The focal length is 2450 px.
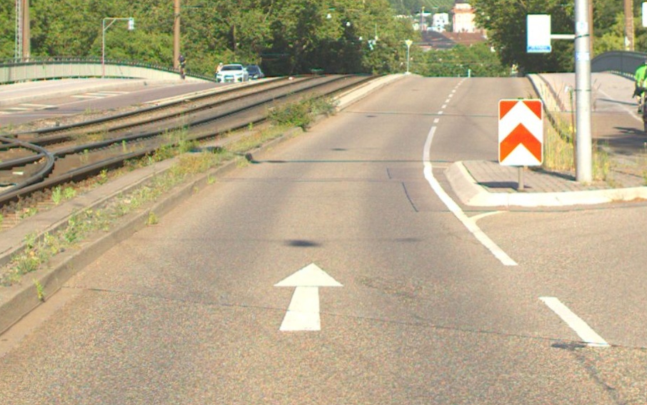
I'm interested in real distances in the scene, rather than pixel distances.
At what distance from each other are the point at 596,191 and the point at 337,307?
13362mm

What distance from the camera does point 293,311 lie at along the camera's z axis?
15.5m

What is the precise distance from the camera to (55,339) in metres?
13.9

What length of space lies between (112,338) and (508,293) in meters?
3.81

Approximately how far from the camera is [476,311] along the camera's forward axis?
1564 cm

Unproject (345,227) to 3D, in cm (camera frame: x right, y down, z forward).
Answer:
(22, 24, 2404)

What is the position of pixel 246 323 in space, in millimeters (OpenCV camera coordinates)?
(-471, 732, 14975)

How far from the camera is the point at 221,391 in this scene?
1173 centimetres

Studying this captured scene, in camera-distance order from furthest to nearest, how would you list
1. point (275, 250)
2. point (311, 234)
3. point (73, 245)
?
point (311, 234) → point (275, 250) → point (73, 245)

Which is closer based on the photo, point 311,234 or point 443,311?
point 443,311

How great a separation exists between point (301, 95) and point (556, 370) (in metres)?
47.8

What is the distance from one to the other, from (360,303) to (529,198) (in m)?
12.3

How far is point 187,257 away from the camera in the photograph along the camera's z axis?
1986 centimetres

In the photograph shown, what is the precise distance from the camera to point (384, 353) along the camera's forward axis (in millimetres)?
13282

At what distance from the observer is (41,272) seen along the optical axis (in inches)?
656

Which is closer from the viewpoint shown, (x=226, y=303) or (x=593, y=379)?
(x=593, y=379)

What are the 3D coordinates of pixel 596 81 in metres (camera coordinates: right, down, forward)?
(3.39, -1.49, 30.33)

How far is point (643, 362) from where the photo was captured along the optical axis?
13011 mm

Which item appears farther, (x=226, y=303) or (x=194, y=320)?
(x=226, y=303)

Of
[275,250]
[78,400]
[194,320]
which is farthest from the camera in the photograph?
[275,250]

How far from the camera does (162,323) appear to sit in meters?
15.0

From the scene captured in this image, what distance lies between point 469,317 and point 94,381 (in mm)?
3824

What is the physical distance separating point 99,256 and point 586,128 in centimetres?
1685
